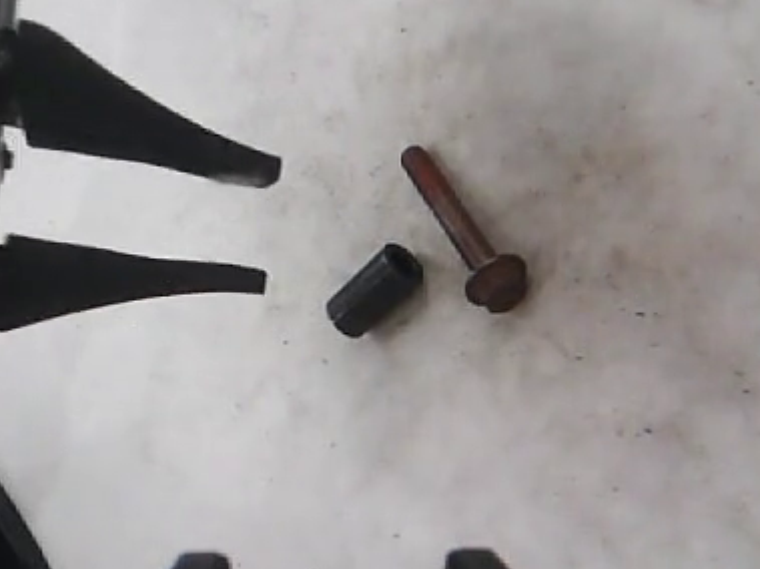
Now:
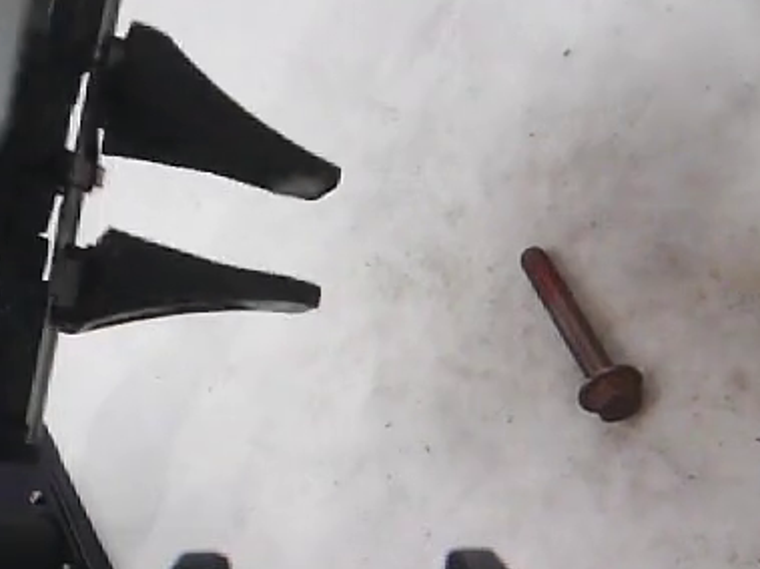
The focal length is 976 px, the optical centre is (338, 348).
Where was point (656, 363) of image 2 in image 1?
[538, 249]
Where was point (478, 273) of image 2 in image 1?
[361, 178]
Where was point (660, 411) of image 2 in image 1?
[544, 297]
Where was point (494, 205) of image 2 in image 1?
[371, 106]
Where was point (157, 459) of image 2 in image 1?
[57, 404]
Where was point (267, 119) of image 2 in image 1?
[136, 38]
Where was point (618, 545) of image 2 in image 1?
[514, 434]
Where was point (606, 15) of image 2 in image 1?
out of view
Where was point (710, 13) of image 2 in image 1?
out of view
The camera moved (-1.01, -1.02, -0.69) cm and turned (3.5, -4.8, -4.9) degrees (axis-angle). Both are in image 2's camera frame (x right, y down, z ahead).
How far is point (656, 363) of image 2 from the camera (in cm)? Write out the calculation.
Match in image 1: (538, 249)
Lens distortion: small
With the camera's turn undone = (538, 249) rotated by (-3.5, 4.8, 4.9) degrees = (629, 329)
Shift in y = 329 − 363 = -34 px
Pixels from centre = 329 − 348 = -19 px
Depth = (focal length × move down − pixels from centre × move ahead) ÷ shift = (976 × (-1.02) − (-19) × (-0.69)) ÷ (-34) = (-995.52 − 13.11) ÷ (-34) = -1008.63 ÷ (-34) = 29.7 cm
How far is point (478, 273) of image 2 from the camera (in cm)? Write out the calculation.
Match in image 1: (361, 178)
Lens distortion: small
With the camera's turn undone = (361, 178) rotated by (-3.5, 4.8, 4.9) degrees = (454, 244)
Shift in y = 244 − 273 = -29 px
Pixels from centre = 244 − 348 = -104 px
Depth = (focal length × move down − pixels from centre × move ahead) ÷ shift = (976 × (-1.02) − (-104) × (-0.69)) ÷ (-29) = (-995.52 − 71.76) ÷ (-29) = -1067.28 ÷ (-29) = 36.8 cm
